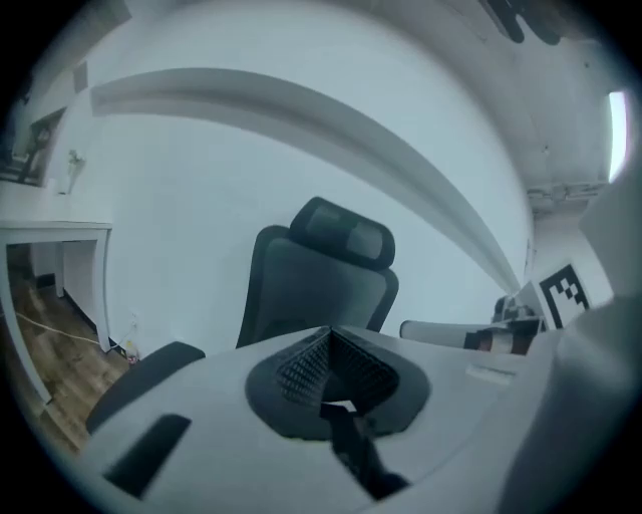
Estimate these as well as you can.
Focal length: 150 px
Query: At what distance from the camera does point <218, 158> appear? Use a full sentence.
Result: The z-distance from the camera to point <218, 158> is 46.4 centimeters.
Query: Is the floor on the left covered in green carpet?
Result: No, the floor there looks like brown wood.
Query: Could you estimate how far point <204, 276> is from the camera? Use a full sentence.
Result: The camera sees point <204, 276> at a depth of 47.5 centimeters.
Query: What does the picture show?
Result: A fisheye view shows a gripper with dark textured fingers over a white surface, with a black mesh office chair against a white wall behind it.
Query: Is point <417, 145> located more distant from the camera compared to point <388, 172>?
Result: Nope.
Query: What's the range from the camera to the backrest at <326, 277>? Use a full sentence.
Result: Seen from the camera, the backrest at <326, 277> lies at a depth of 51.2 centimeters.
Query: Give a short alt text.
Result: Gripper facing an office chair
